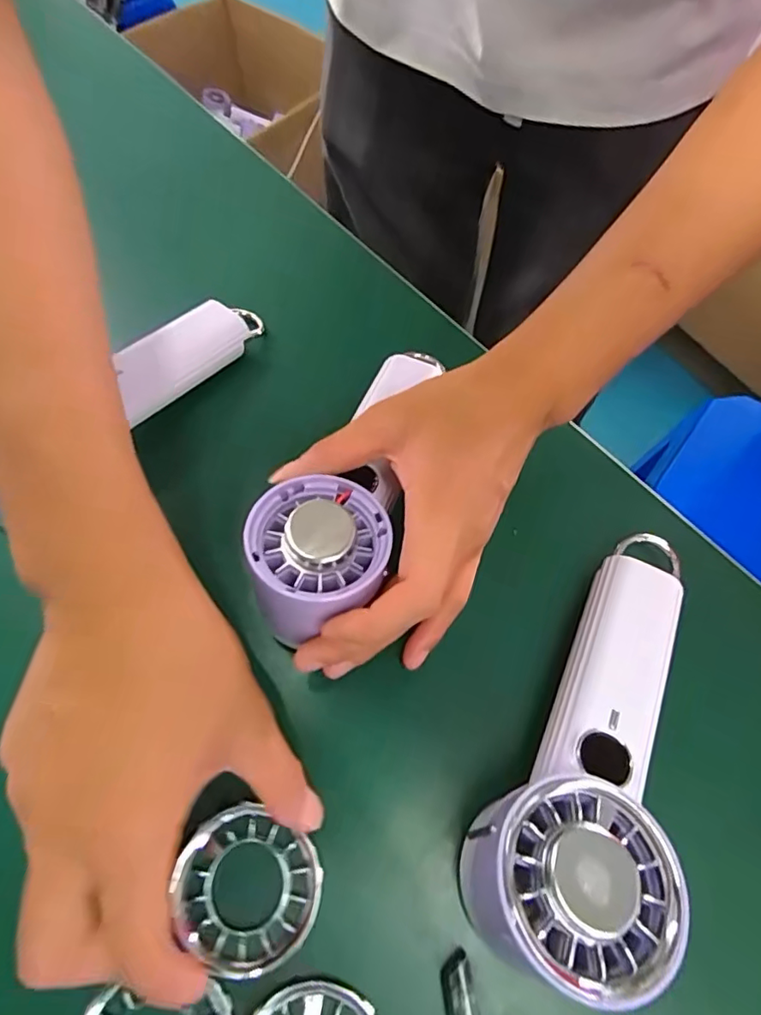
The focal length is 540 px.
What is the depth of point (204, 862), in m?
0.223
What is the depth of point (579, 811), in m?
0.208
